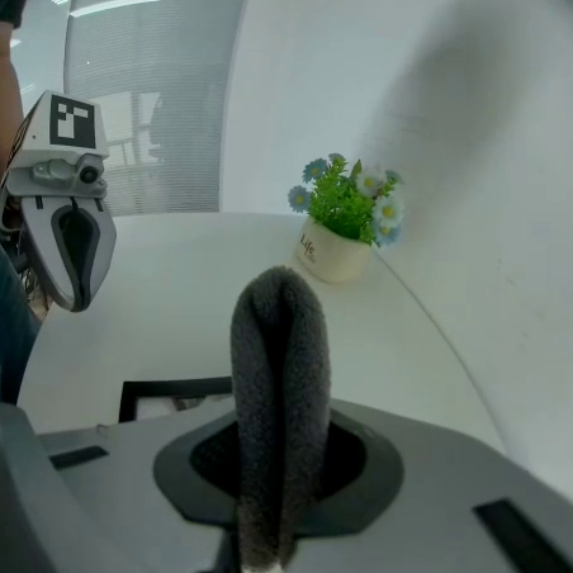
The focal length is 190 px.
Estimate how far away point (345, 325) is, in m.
0.247
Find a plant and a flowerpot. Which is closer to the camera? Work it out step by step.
Plant: at (356, 204), depth ~ 23.3 cm
Flowerpot: at (335, 259), depth ~ 27.9 cm
Comparison: 23.3 < 27.9
Answer: plant
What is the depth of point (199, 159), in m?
1.046
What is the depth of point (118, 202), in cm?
112.2
